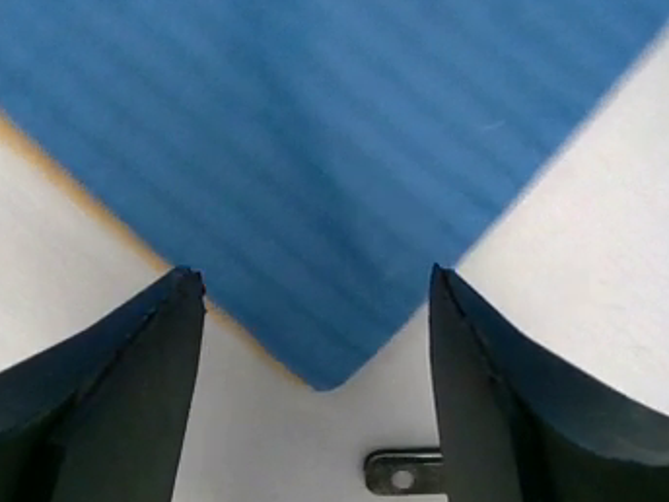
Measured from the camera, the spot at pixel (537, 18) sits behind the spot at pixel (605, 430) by 137mm.
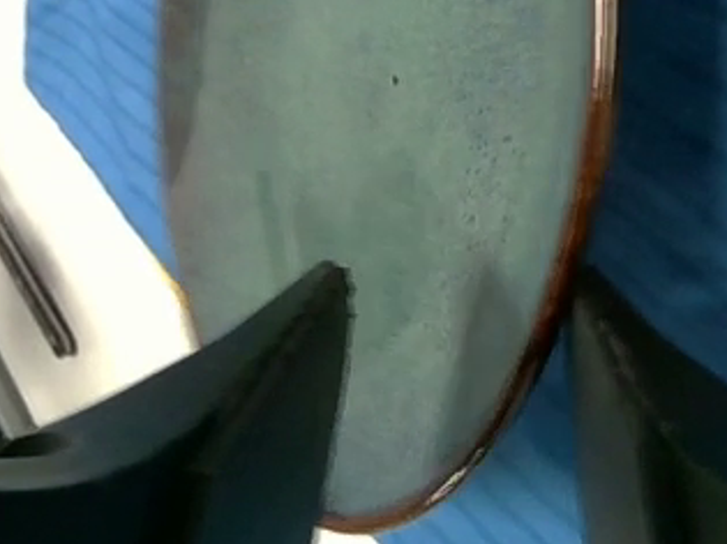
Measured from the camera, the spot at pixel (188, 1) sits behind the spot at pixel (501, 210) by 105mm.
